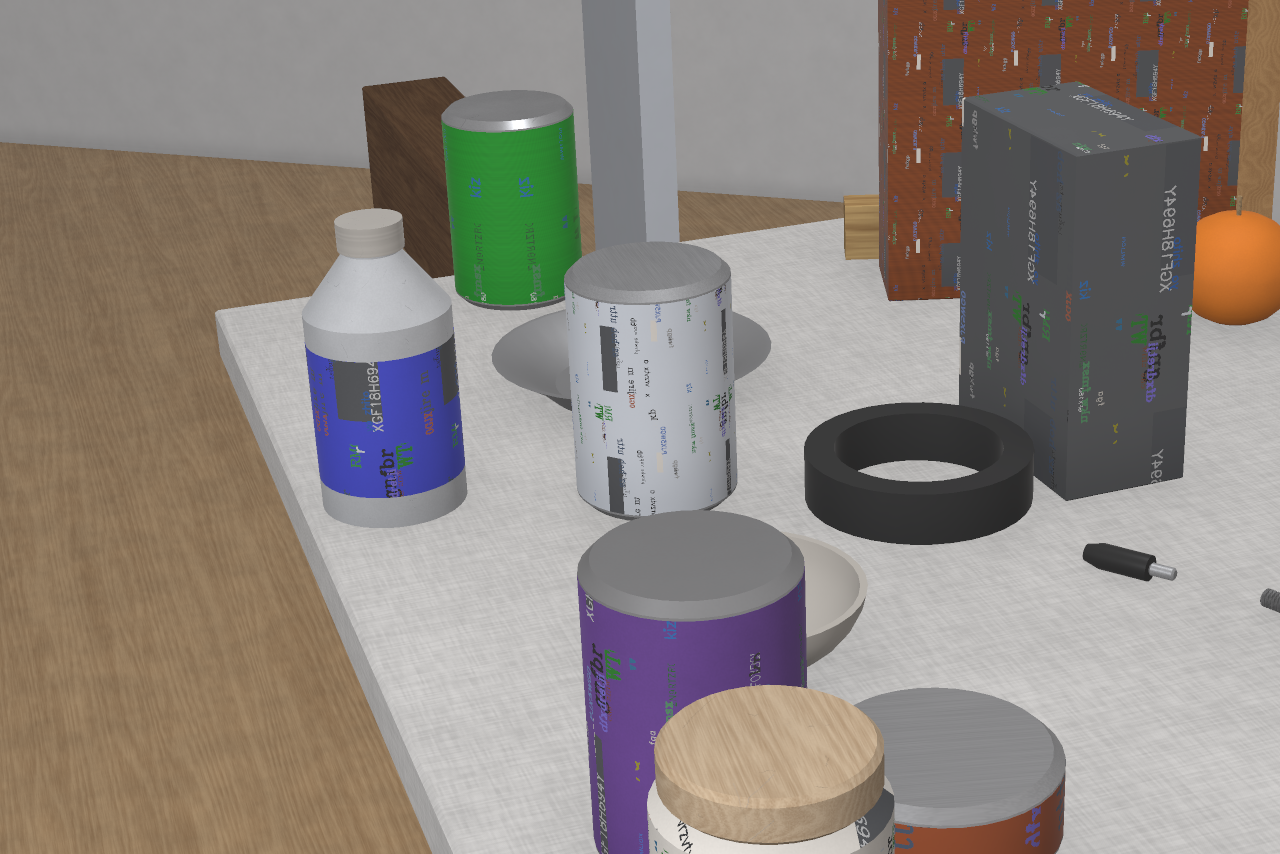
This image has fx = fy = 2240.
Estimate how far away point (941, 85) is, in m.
1.20
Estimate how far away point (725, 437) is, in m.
1.00
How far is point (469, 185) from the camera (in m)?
1.24
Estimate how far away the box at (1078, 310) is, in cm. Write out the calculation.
Actual size ≈ 19.2 cm
Endpoints: (1075, 498), (1082, 84)
Apparent size = √((1082 - 1075)² + (498 - 84)²) = 414 px
Distance = focal length × actual size / apparent size = 2240 × 19.2 / 414 = 103.9 cm
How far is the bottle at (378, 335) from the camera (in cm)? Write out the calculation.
Actual size ≈ 14.3 cm
Endpoints: (367, 209), (396, 527)
Apparent size = √((396 - 367)² + (527 - 209)²) = 319 px
Distance = focal length × actual size / apparent size = 2240 × 14.3 / 319 = 100.4 cm
